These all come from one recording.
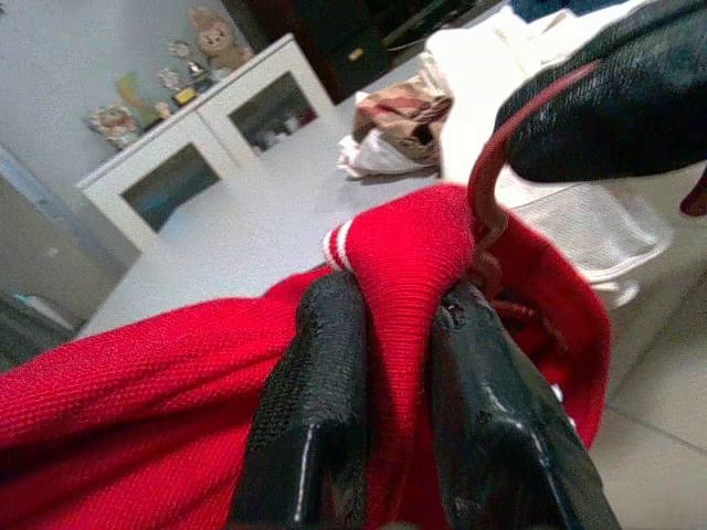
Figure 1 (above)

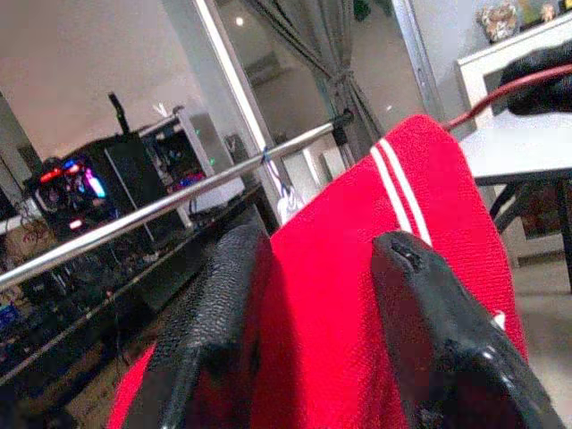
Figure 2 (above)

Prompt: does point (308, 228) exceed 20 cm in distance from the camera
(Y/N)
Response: N.

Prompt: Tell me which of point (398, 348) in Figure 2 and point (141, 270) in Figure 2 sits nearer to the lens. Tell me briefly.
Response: Point (398, 348) in Figure 2.

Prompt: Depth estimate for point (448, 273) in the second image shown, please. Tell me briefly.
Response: Around 6.9 cm.

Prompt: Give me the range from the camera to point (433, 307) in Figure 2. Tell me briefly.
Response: I'd estimate 6.3 cm.

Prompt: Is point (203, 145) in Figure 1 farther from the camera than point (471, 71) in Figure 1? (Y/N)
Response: Y.

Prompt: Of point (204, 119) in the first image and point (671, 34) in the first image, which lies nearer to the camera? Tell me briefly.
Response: Point (671, 34) in the first image is closest.

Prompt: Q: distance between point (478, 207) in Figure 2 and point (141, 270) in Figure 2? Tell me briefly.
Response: Estimated: 108.6 cm.

